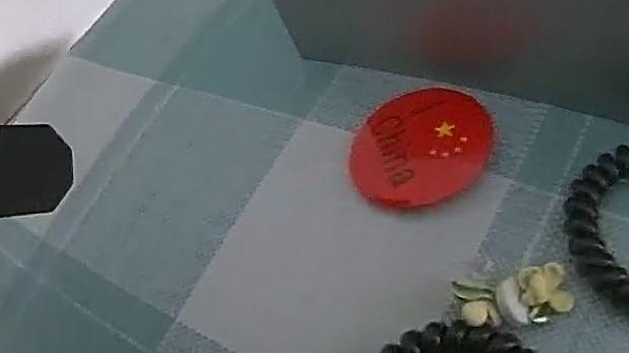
If this photo were flipped left-to-right, on which side would the grey box at (586, 37) appear, right or left?
=> Left.
Is the red round badge's pixel x-coordinate greater than half the image width?
=> Yes.
